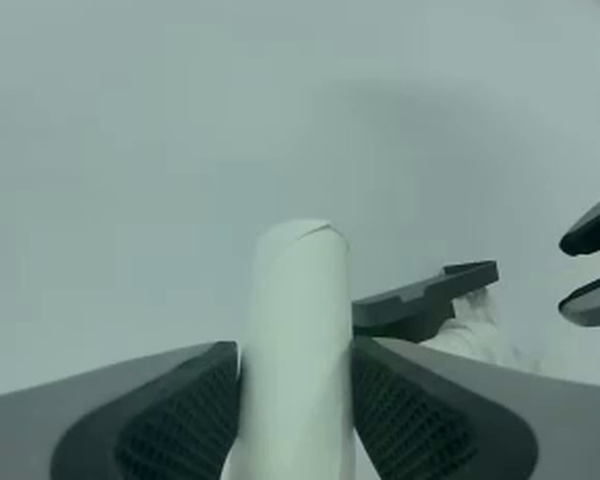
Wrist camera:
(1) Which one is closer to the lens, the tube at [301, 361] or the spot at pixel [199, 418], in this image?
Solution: spot at pixel [199, 418]
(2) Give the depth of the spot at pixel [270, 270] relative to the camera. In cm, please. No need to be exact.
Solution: 13
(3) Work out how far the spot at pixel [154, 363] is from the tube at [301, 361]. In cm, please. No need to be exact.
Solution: 5
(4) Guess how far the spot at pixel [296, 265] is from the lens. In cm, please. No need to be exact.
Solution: 13
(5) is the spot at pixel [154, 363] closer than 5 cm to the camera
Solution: No
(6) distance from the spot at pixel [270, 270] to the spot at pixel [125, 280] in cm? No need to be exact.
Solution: 23
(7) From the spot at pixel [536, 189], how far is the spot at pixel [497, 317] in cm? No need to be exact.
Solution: 25
